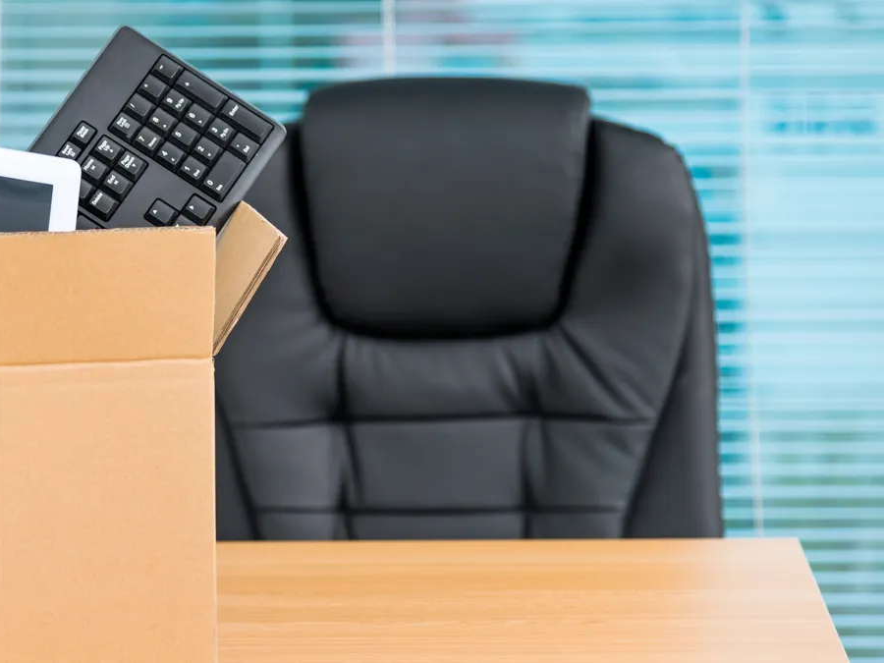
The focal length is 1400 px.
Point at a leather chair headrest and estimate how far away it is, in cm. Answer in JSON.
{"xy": [443, 200], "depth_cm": 151.3}
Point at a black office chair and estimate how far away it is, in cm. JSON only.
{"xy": [471, 327], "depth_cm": 155.8}
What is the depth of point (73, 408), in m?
0.725
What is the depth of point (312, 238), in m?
1.549
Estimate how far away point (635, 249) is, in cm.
149.2
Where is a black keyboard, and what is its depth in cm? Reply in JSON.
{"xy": [157, 140], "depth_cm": 105.9}
